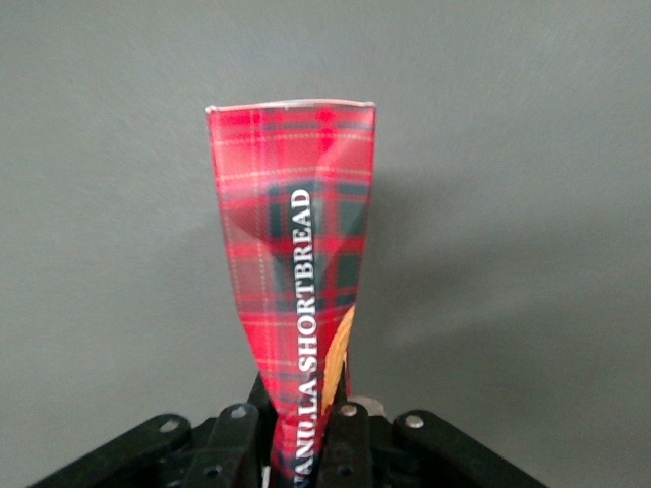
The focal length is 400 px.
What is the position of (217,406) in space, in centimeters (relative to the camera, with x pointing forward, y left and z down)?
(24.5, 6.9, 9.8)

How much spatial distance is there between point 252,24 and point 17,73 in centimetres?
13.9

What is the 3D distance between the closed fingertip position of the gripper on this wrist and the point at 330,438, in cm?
6.8

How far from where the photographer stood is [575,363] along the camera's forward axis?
23.5 centimetres

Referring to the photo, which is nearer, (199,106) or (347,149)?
(347,149)

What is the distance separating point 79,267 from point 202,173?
0.096 metres

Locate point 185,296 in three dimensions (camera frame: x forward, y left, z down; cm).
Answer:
(23.8, 8.6, 2.8)

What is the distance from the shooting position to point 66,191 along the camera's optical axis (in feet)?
0.765

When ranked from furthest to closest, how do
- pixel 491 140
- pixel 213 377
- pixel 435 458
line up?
pixel 213 377, pixel 491 140, pixel 435 458

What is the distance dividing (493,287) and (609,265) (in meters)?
0.068

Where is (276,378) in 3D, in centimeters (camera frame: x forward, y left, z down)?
(10.6, 1.4, 3.5)

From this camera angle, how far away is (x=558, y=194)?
22.4 centimetres

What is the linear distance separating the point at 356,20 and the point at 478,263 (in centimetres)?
15.4

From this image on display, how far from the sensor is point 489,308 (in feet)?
0.764

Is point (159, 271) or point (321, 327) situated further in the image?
point (159, 271)

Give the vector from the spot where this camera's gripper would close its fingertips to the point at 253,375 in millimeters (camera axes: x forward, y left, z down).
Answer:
(79, 34, 25)

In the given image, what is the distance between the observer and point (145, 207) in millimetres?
233

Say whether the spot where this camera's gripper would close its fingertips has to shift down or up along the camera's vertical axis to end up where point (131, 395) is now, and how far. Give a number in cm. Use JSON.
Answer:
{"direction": "down", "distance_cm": 4.0}

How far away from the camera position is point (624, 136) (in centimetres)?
22.0

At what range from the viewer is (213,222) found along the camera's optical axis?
0.232 m

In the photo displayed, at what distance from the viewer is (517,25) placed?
0.216m

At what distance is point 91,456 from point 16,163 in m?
0.211

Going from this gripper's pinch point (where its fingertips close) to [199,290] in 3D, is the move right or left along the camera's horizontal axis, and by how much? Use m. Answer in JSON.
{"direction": "left", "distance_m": 0.065}

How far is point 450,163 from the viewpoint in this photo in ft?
0.737

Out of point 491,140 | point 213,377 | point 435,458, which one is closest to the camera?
point 435,458

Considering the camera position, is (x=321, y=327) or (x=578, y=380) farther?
(x=578, y=380)

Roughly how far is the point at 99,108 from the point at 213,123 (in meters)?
0.179
